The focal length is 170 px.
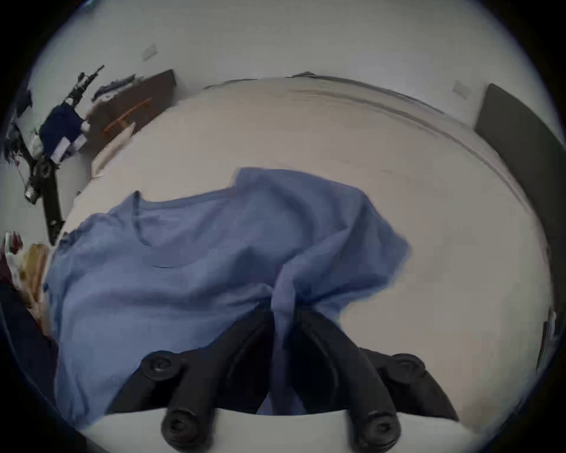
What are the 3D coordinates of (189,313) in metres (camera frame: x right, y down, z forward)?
(-0.073, 0.068, 0.107)

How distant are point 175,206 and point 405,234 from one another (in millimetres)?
243

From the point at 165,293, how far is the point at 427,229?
0.252 meters

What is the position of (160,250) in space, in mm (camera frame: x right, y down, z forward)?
(-122, 23, 136)

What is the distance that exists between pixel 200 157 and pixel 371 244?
0.263m

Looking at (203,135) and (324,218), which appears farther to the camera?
(203,135)

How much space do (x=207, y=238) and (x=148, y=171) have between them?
24.2 centimetres

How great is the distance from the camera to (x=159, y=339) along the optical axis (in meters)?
0.093

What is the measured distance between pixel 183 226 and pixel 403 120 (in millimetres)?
495

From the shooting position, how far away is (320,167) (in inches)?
7.47

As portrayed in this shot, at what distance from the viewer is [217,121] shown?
0.328 metres

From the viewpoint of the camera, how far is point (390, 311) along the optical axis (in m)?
0.096

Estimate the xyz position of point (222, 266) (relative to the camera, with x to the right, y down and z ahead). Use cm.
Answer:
(-4.5, 2.9, 11.5)

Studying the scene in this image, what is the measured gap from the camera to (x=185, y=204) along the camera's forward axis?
0.547 ft

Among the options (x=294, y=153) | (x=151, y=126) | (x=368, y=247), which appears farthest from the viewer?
(x=151, y=126)

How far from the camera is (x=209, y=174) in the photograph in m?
0.201

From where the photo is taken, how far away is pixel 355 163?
191 mm

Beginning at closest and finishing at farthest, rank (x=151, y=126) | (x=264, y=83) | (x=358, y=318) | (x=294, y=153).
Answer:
(x=358, y=318) < (x=294, y=153) < (x=151, y=126) < (x=264, y=83)

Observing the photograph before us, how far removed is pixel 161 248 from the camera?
13.7 cm

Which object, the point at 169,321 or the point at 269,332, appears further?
the point at 169,321

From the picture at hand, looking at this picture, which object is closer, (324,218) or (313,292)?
(313,292)

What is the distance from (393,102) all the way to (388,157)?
0.459m

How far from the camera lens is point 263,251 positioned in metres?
0.122
